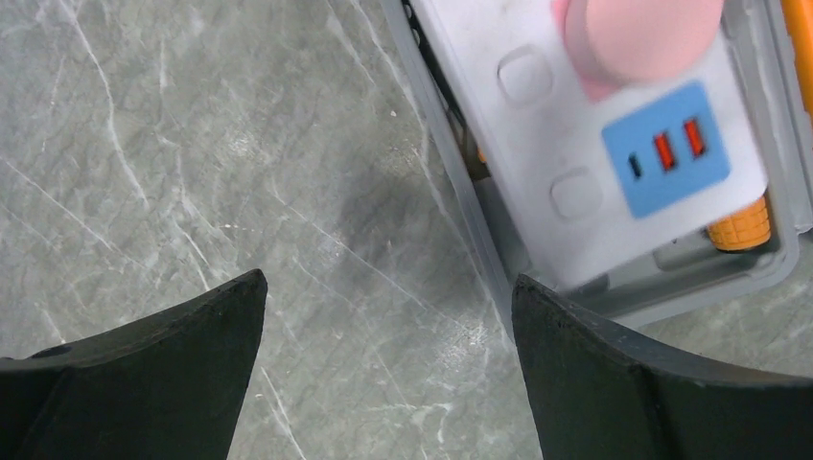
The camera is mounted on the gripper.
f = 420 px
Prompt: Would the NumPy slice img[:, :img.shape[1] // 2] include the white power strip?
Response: no

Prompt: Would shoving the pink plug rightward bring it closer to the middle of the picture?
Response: no

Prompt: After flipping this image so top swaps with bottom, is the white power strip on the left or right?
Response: right

